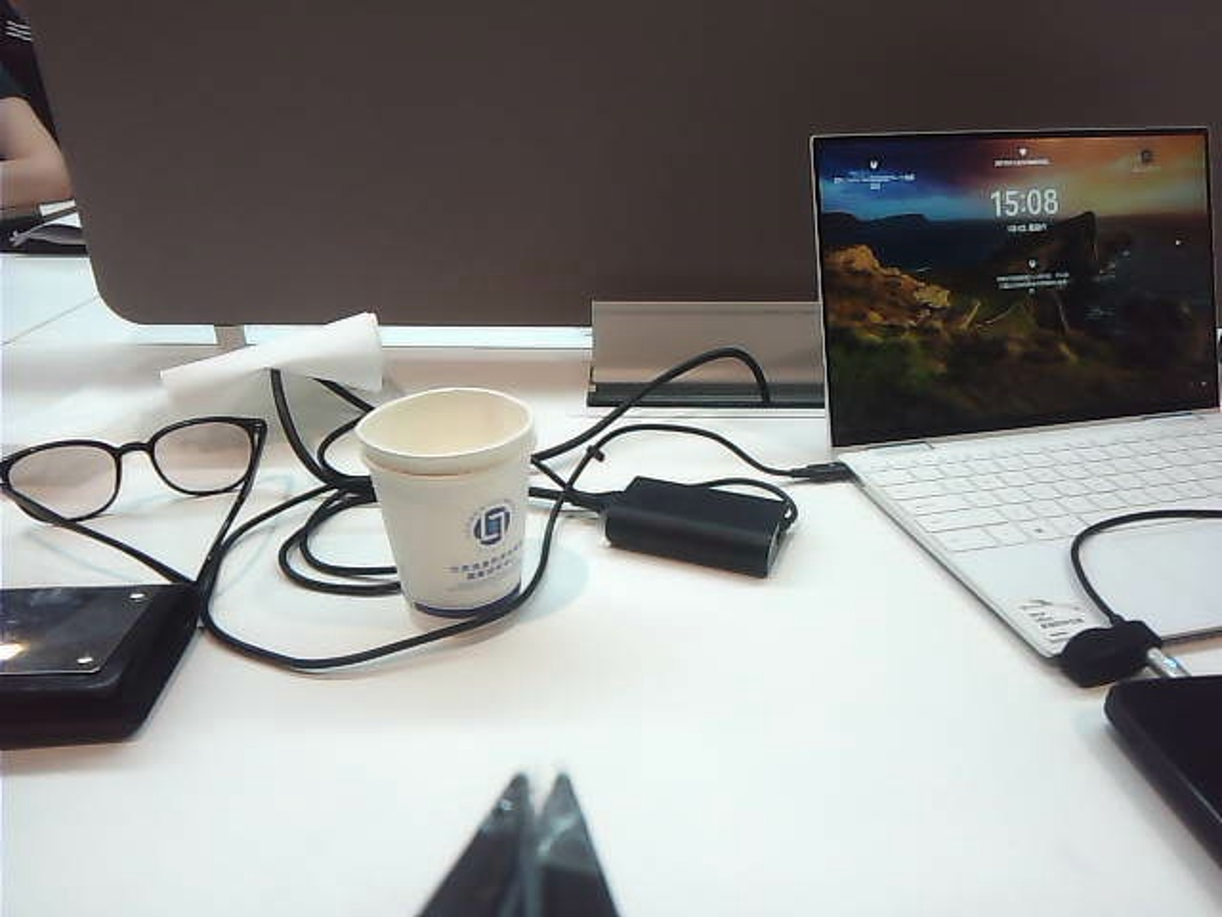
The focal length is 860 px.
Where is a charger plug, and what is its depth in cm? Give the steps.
Position in the image: (694, 524)
Opposite edges: (608, 506), (777, 540)
Apparent span = sqrt((777 - 608)^2 + (540 - 506)^2) = 172 px
Physical span ≈ 9.0 cm
Depth = focal length * physical span / apparent span = 860 * 9.0 / 172 = 45.0 cm
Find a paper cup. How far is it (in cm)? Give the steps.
Position in the image: (440, 440)
Opposite edges: (434, 391), (496, 608)
Apparent span = sqrt((496 - 434)^2 + (608 - 391)^2) = 226 px
Physical span ≈ 10.4 cm
Depth = focal length * physical span / apparent span = 860 * 10.4 / 226 = 39.6 cm
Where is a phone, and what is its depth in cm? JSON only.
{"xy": [1169, 717], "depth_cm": 32.4}
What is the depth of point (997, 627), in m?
0.40
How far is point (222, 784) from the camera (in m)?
0.32
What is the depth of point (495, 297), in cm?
73.1
